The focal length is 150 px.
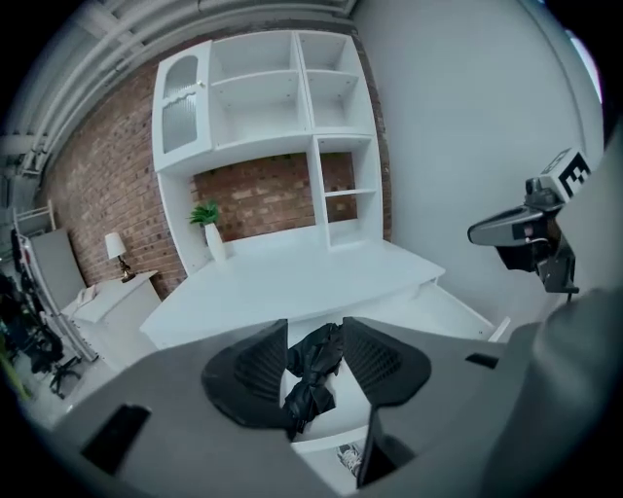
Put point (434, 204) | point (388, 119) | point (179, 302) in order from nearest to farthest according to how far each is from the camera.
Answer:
point (179, 302) → point (434, 204) → point (388, 119)

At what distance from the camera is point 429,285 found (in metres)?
0.413

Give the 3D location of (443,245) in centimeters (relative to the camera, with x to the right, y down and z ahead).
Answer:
(71.2, -1.3, 64.9)

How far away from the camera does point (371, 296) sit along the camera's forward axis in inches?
14.46

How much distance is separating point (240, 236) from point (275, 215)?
0.872 ft

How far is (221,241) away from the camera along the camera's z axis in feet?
2.370

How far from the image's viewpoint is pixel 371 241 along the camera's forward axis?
2.344 ft

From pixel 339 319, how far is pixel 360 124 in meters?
0.866

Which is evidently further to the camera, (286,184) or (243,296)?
(286,184)

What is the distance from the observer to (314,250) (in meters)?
0.711

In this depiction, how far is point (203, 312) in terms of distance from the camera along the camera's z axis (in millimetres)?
365

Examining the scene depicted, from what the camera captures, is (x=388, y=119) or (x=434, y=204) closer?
(x=434, y=204)

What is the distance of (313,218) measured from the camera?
938 mm

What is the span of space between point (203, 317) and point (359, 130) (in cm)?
91.0

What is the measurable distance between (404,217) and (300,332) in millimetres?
965

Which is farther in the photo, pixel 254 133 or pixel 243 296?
pixel 254 133

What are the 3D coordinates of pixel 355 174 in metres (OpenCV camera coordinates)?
(0.253, -0.434, 0.796)

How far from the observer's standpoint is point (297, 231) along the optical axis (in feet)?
2.886

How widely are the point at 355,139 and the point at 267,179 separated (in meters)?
0.532

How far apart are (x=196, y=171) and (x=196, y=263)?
495mm

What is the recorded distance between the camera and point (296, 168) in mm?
818

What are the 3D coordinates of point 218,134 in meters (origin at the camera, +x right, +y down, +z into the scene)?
(-0.410, -0.494, 0.480)

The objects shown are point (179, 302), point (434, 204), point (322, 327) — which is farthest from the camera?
point (434, 204)
